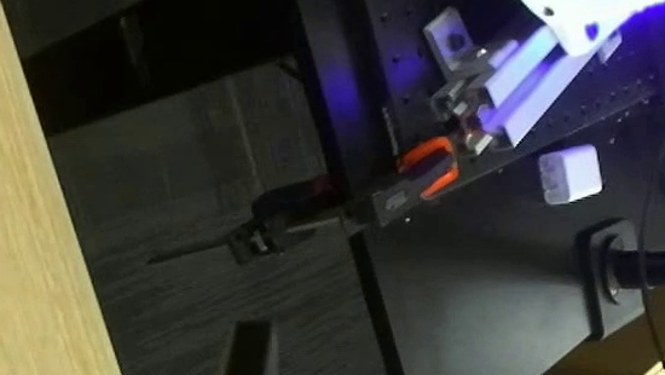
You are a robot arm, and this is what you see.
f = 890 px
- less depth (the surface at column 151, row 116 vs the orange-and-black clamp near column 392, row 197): the orange-and-black clamp near column 392, row 197
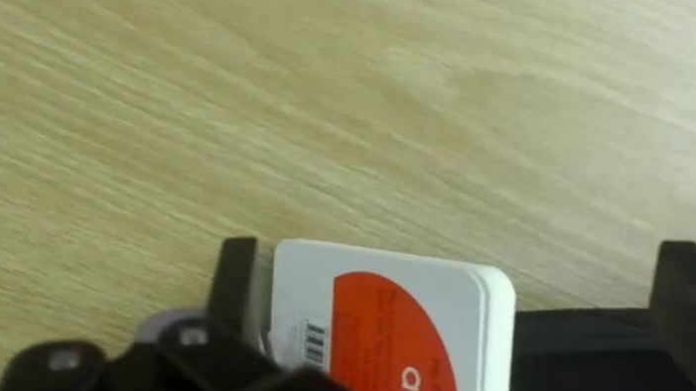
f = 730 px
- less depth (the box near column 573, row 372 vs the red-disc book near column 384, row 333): the red-disc book
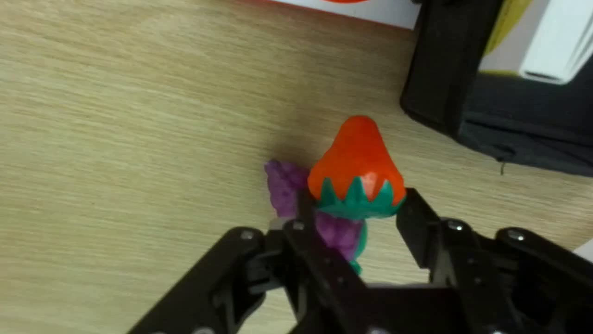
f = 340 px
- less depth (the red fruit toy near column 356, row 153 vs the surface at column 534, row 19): the surface at column 534, row 19
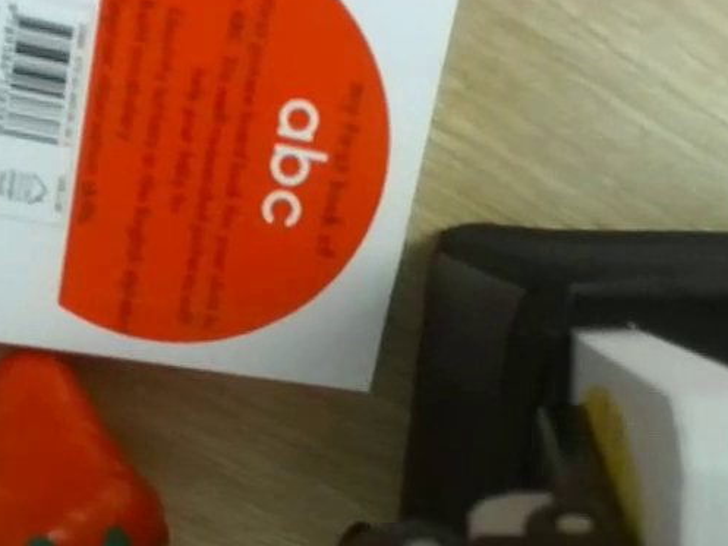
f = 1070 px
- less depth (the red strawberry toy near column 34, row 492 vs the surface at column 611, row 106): the red strawberry toy near column 34, row 492
